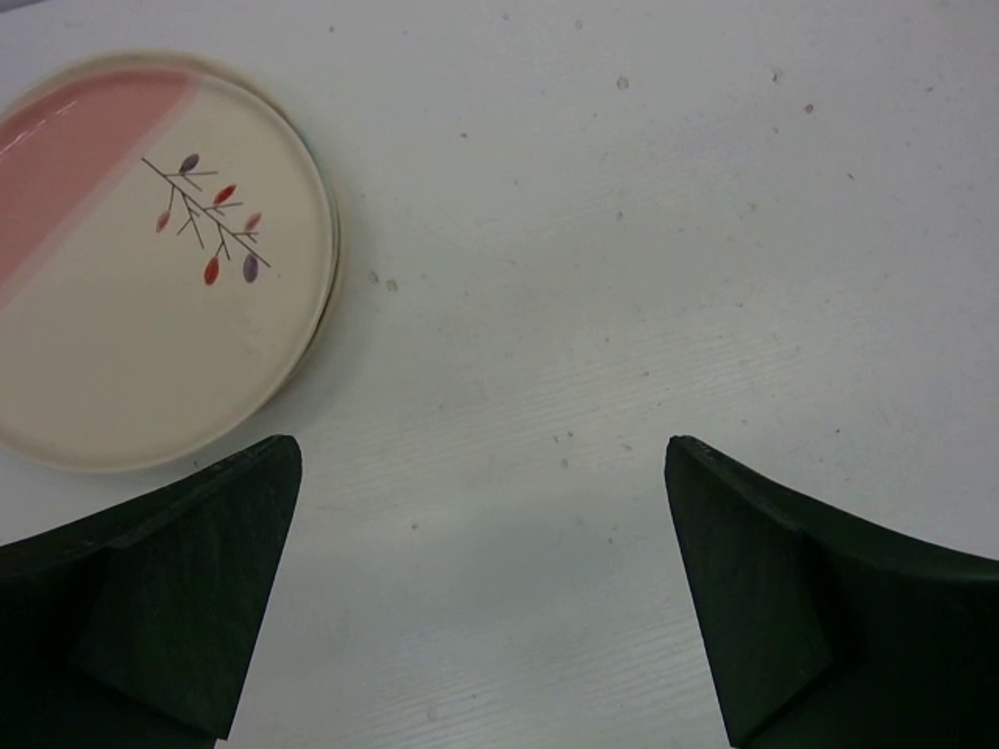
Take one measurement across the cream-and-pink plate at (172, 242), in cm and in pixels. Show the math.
Real size ~ 21.1 cm
Edge pixels: (170, 56), (170, 459)
Size in the image = 459 - 56 = 403 px
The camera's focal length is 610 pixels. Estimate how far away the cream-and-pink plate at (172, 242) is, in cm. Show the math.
Distance from the camera = focal length * real size / size in the image = 610 * 21.1 / 403 = 31.9 cm
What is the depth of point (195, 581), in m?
0.10
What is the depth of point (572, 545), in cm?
31.3
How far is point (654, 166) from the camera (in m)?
0.34
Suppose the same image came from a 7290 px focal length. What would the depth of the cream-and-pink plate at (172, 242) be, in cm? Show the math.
Distance from the camera = focal length * real size / size in the image = 7290 * 21.1 / 403 = 381.7 cm
